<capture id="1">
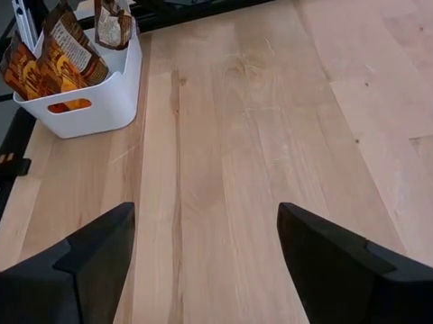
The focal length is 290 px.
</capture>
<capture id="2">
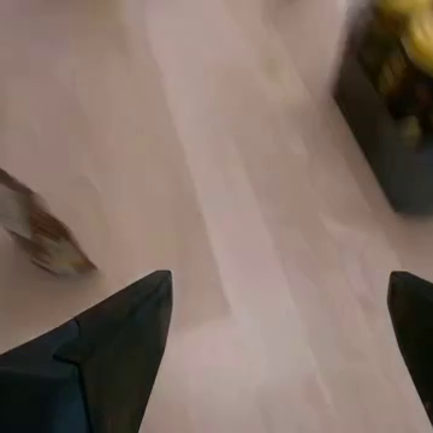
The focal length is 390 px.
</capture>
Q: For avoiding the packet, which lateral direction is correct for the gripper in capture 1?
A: right
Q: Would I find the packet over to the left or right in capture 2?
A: left
